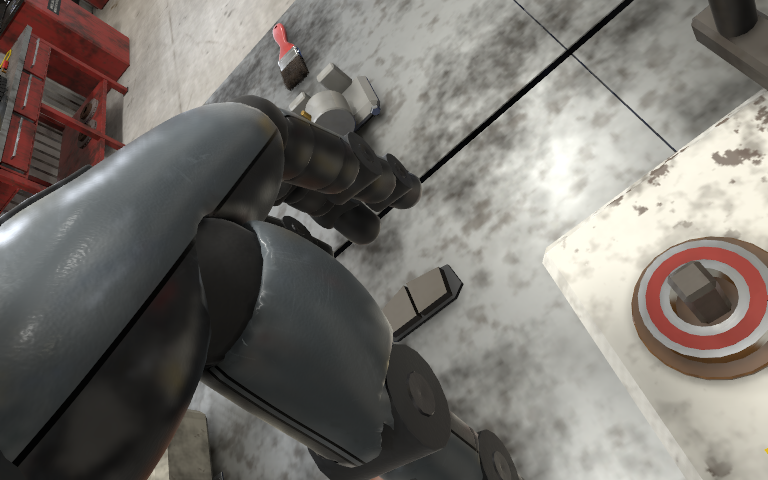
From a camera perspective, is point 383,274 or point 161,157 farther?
point 383,274

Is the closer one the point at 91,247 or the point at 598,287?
the point at 91,247

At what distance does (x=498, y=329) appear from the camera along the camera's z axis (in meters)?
0.57

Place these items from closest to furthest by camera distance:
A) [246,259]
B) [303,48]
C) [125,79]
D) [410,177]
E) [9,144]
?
[246,259] < [410,177] < [303,48] < [9,144] < [125,79]

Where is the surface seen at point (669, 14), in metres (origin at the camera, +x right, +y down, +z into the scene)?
(0.303, -0.239, 0.578)

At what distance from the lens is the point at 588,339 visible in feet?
1.66

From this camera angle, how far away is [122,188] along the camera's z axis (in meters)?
0.08

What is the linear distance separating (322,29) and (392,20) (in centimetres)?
19.4

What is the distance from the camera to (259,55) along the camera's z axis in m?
1.17

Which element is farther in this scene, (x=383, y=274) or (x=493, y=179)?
(x=383, y=274)

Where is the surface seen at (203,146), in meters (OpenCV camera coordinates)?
(-0.033, -0.017, 0.100)

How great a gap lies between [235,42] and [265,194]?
12.271 ft

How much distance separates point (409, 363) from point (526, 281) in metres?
0.48

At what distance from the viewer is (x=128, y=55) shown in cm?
484.8

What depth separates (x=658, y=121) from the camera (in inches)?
21.34

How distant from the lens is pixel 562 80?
63.6cm

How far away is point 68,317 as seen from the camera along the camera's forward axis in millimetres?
61

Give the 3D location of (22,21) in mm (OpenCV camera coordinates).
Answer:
(-2835, -1713, 4272)

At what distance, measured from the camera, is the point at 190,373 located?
0.07 metres

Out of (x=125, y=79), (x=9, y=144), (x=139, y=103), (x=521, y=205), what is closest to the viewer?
(x=521, y=205)

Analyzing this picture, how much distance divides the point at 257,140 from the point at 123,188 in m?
0.04

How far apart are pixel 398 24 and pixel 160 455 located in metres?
0.90

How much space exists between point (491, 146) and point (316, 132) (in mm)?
546
